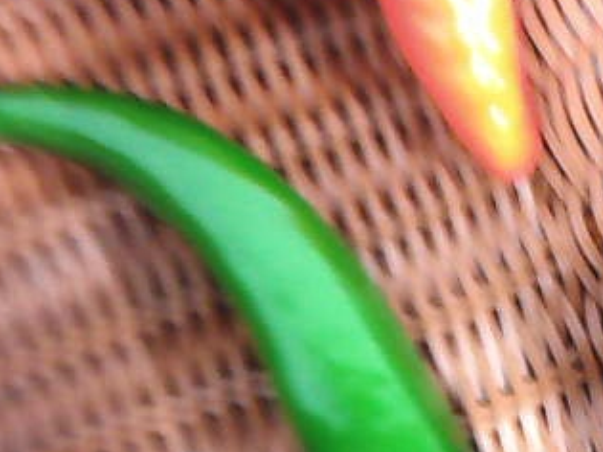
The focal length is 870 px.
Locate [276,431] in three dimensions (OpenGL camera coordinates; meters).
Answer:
(-0.005, -0.040, -0.170)

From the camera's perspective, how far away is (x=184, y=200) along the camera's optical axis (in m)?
0.16

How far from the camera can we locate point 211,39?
0.19 metres

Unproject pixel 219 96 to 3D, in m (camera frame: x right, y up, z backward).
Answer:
(-0.016, 0.026, -0.187)

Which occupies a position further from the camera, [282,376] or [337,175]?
[337,175]

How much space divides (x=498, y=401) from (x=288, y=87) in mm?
78

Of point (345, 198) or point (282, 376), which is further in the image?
point (345, 198)

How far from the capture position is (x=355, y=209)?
0.18 m

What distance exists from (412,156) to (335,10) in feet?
0.12

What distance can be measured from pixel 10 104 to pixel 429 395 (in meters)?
0.10

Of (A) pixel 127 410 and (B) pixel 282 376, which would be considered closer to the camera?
(B) pixel 282 376

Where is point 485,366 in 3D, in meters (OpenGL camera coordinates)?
(0.036, -0.028, -0.168)

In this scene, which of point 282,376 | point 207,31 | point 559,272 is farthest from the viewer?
point 207,31

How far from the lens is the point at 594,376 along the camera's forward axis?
6.52 inches

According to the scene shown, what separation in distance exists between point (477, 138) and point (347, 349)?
49 mm

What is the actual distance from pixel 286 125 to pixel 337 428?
0.229 ft

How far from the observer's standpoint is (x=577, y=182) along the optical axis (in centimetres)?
16.5

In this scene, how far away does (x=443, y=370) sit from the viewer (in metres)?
0.17

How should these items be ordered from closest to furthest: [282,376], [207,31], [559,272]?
[282,376], [559,272], [207,31]

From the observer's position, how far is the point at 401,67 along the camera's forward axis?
0.18 metres

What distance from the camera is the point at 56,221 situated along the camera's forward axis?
0.602 ft

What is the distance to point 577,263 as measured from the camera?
0.550 ft

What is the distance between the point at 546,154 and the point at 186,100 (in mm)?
75
